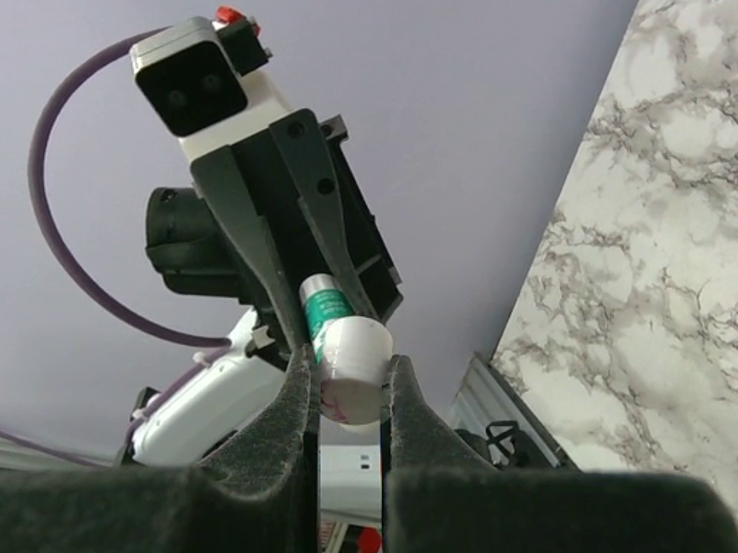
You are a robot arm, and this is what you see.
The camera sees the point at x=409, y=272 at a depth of 810 mm.
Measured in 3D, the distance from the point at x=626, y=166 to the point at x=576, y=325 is 190 mm.
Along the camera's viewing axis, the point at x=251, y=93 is 279 mm out.
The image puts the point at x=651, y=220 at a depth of 563 mm.
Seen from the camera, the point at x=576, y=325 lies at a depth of 638 mm.
